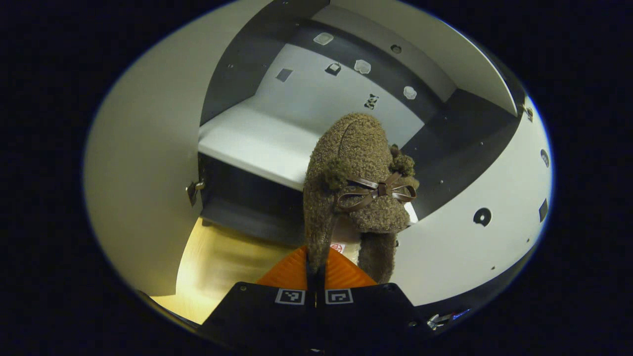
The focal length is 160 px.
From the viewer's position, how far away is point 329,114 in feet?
1.372

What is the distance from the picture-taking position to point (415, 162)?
0.412 meters

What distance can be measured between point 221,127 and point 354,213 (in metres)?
0.246

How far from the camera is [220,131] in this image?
8.19 inches

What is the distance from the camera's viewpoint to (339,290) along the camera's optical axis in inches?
2.42

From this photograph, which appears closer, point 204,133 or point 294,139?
point 204,133

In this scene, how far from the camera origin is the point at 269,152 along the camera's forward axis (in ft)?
0.787

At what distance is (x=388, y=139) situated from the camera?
1.549ft

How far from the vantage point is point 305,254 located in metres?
0.115

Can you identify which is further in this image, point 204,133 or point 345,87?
point 345,87

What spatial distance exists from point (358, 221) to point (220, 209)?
1.014 ft

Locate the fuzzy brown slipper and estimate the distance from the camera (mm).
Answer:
(356, 188), 126 mm

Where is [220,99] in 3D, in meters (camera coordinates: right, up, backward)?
(-0.159, 0.151, -0.196)

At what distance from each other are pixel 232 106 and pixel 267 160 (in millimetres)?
180

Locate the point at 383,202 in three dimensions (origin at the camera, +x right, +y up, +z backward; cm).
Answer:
(5.7, -2.2, -12.5)

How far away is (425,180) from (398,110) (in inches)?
9.84

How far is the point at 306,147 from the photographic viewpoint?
31.2 centimetres

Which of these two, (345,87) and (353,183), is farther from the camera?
(345,87)
